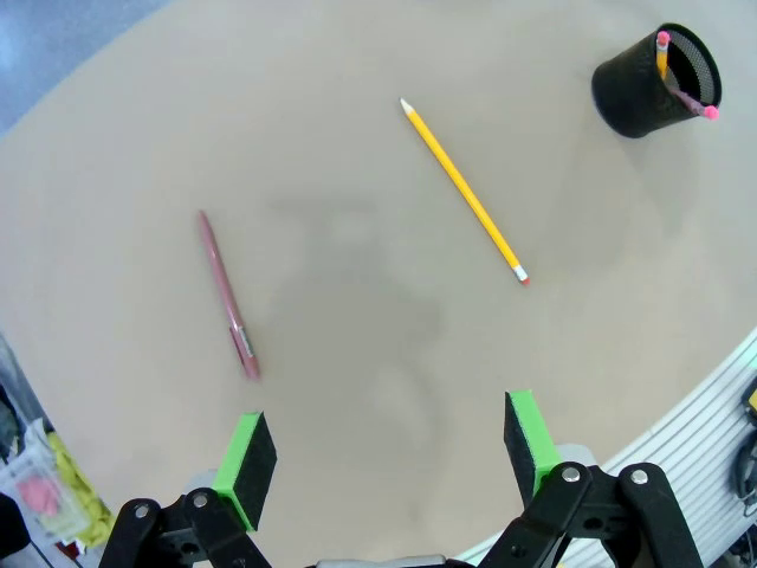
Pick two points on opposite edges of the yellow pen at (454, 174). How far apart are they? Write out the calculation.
Physical span ≈ 18.7 cm
Edge pixels: (402, 98), (528, 283)
Apparent span = √((528 − 402)² + (283 − 98)²) = 224 px
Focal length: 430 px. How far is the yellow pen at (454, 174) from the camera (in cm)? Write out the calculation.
Depth = focal length × physical span ÷ apparent span = 430 × 18.7 ÷ 224 = 35.9 cm
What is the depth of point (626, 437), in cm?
38.0
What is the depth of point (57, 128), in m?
0.307
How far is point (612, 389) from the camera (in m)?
0.372
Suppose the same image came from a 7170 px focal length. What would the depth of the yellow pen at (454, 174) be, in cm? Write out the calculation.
Depth = focal length × physical span ÷ apparent span = 7170 × 18.7 ÷ 224 = 598.6 cm
